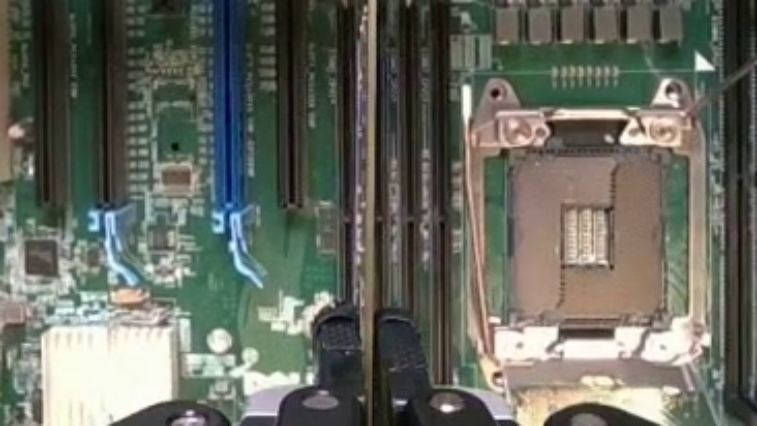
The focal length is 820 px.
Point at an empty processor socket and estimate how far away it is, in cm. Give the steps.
Pixel: (584, 214)
Opposite edges: (585, 151), (588, 327)
Size in pixels = sqrt((588 - 585)**2 + (327 - 151)**2) = 176 px
True size ~ 5.7 cm
Distance from the camera = focal length * true size / size in pixels = 820 * 5.7 / 176 = 26.6 cm
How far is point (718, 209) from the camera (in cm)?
26.2
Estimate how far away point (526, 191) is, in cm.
26.5
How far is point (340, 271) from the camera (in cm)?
26.9
